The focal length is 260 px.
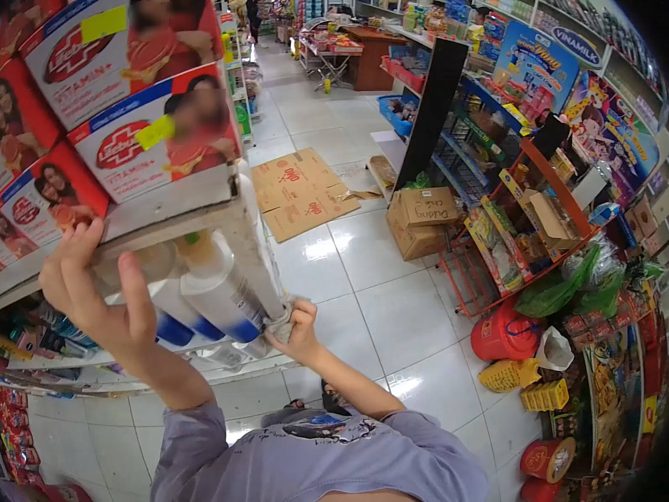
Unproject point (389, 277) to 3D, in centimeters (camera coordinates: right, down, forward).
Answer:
(32.3, 15.4, 146.5)

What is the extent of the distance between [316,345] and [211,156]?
32.6 centimetres

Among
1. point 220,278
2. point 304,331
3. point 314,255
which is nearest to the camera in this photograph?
point 220,278

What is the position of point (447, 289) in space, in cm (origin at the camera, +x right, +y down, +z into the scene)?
(69.0, 22.6, 143.7)

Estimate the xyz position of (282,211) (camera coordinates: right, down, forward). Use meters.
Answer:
(-0.339, -0.256, 1.633)

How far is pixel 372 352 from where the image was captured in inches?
49.21

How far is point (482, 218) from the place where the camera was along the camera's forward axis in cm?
112.4

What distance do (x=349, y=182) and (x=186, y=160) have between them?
173.4 centimetres

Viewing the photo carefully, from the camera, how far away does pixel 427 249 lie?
147.2cm

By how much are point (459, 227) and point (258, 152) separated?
63.33 inches

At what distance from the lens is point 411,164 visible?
1.339 m

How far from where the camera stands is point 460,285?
1.448 m

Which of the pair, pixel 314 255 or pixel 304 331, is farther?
pixel 314 255

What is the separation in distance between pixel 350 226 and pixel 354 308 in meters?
0.543

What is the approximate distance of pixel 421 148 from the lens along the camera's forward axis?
125.3 centimetres

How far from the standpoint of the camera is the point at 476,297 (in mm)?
1397

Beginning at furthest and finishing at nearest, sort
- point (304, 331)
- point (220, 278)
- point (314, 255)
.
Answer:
point (314, 255), point (304, 331), point (220, 278)

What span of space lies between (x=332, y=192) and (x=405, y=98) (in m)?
0.824

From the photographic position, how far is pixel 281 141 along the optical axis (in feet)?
6.548

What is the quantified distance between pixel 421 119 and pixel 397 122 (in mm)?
171

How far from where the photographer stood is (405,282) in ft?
4.845
